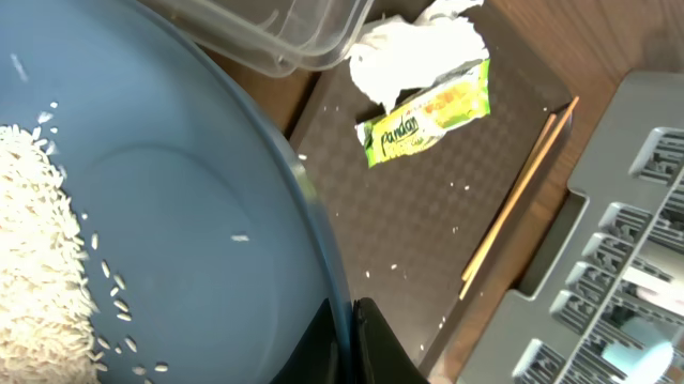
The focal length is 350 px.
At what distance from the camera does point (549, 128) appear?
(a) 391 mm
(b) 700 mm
a
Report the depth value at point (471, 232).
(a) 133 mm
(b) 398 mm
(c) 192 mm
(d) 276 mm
b
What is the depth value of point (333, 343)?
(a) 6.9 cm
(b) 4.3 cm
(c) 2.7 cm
a
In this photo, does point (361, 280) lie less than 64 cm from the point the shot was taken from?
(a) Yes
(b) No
a
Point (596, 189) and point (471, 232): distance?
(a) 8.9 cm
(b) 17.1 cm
b
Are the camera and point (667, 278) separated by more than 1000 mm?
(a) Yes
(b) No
b
